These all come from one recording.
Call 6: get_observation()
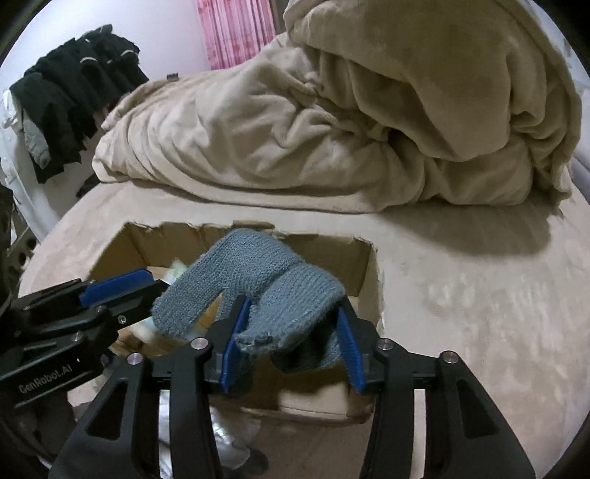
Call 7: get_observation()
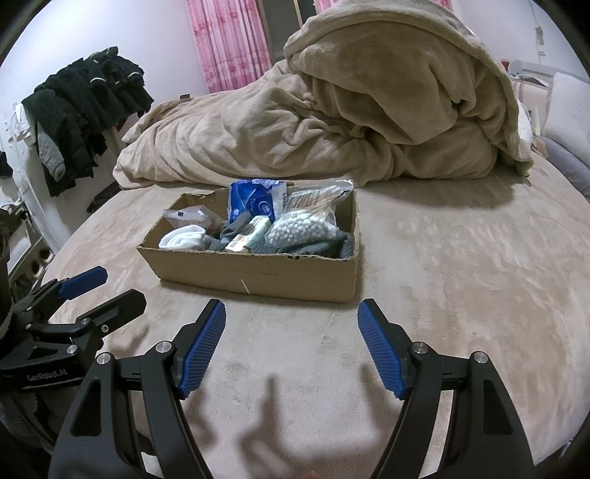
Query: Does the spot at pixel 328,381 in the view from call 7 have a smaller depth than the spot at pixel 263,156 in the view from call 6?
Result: Yes
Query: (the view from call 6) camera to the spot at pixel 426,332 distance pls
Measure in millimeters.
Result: Approximately 159 mm
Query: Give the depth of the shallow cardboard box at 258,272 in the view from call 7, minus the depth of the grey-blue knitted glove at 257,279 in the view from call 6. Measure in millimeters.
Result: 87 mm
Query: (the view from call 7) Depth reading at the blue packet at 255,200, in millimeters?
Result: Approximately 271 mm
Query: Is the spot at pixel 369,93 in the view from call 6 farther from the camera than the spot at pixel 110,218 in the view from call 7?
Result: No
